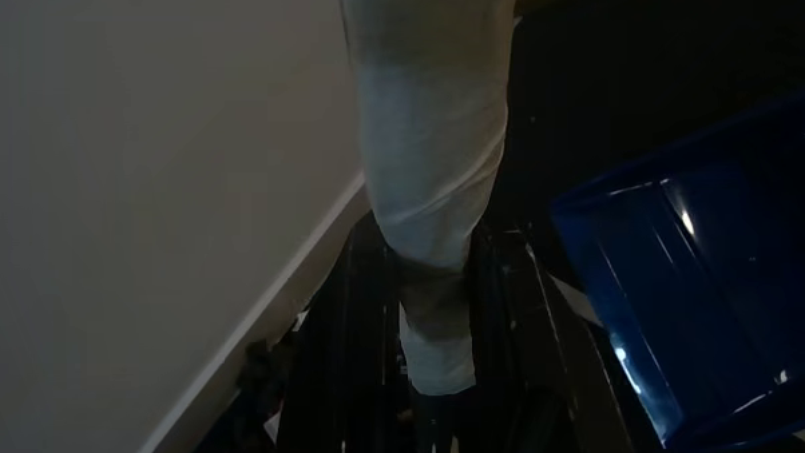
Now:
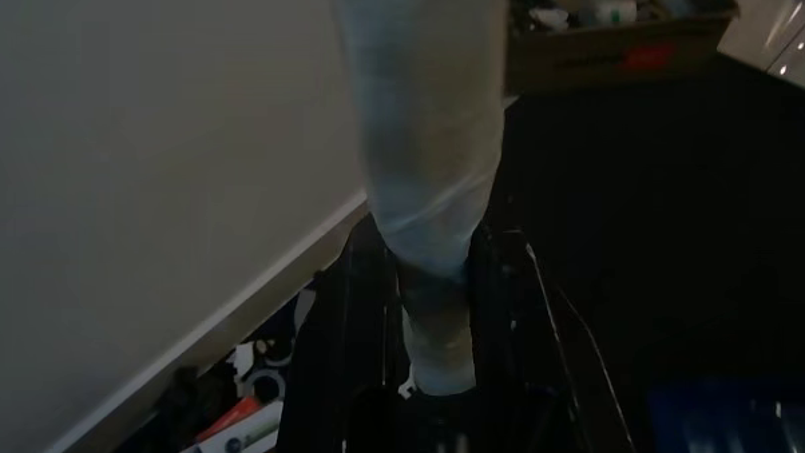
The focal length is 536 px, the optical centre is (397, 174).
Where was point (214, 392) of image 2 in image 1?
[287, 360]
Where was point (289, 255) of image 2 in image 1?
[327, 219]
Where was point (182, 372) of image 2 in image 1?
[253, 347]
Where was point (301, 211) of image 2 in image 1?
[327, 174]
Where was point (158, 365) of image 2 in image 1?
[229, 345]
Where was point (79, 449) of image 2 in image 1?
[178, 433]
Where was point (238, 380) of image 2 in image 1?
hidden
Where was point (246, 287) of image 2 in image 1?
[293, 258]
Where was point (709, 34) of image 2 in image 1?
out of view
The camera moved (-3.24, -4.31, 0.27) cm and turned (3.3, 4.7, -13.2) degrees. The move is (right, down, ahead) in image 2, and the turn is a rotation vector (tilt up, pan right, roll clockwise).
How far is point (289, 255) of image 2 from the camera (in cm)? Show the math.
Same point in image 1: (327, 219)
Lens distortion: small
Without the rotation = (327, 219) rotated by (-3.3, -4.7, 13.2) degrees = (269, 228)
Parallax in y = 228 − 255 = -27 px
Pixels from centre = 228 − 174 = 54 px
Depth = (focal length × move down − pixels from centre × move ahead) / parallax = (536 × (-4.31) − 54 × 0.27) / (-27) = (-2310.16 − 14.58) / (-27) = -2324.74 / (-27) = 86.1 cm
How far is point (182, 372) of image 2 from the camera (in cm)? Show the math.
Same point in image 1: (253, 347)
Lens distortion: small
Without the rotation = (253, 347) rotated by (-3.3, -4.7, 13.2) degrees = (160, 342)
Parallax in y = 342 − 372 = -30 px
Pixels from centre = 342 − 174 = 168 px
Depth = (focal length × move down − pixels from centre × move ahead) / parallax = (536 × (-4.31) − 168 × 0.27) / (-30) = (-2310.16 − 45.36) / (-30) = -2355.52 / (-30) = 78.5 cm
